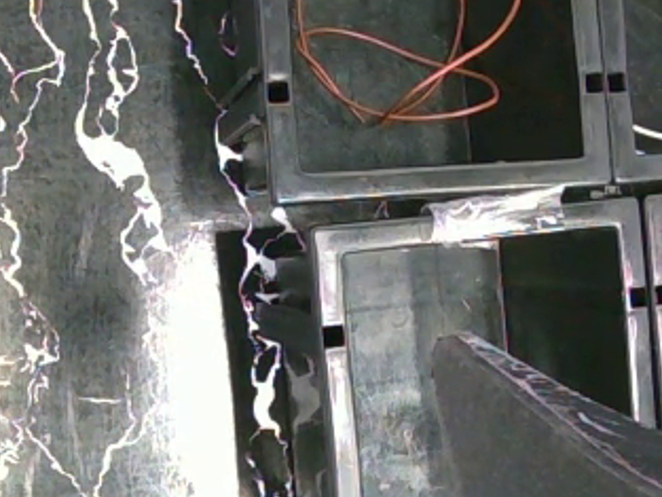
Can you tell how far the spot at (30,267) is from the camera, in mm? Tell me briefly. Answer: Around 304 mm.
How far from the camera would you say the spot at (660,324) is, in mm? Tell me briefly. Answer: About 298 mm from the camera.
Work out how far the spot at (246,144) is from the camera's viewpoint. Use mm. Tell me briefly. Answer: About 307 mm.
